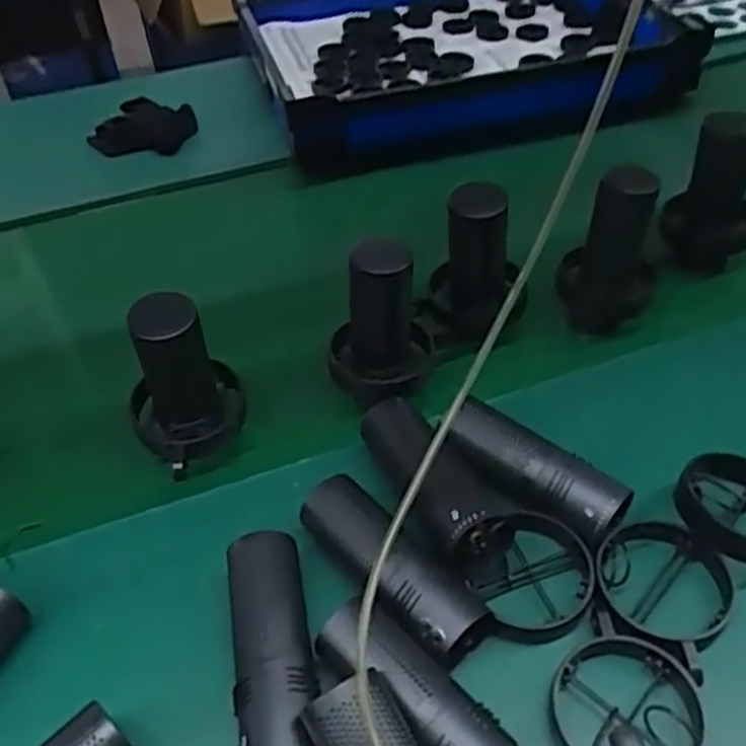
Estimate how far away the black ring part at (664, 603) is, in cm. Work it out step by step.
Opposite edges: (601, 543), (724, 627)
Physical size: about 11.2 cm
Apparent size = sqrt((724 - 601)^2 + (627 - 543)^2) = 149 px
Focal length: about 770 px
Depth = focal length * physical size / apparent size = 770 * 11.2 / 149 = 57.9 cm
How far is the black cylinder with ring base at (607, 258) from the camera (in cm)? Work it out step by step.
Opposite edges: (656, 174), (581, 330)
Physical size: about 17.0 cm
Apparent size = sqrt((656 - 581)^2 + (330 - 174)^2) = 173 px
Depth = focal length * physical size / apparent size = 770 * 17.0 / 173 = 75.7 cm
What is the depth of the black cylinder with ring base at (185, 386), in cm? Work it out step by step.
Opposite edges: (130, 307), (213, 452)
Physical size: about 14.3 cm
Apparent size = sqrt((213 - 130)^2 + (452 - 307)^2) = 167 px
Depth = focal length * physical size / apparent size = 770 * 14.3 / 167 = 65.9 cm
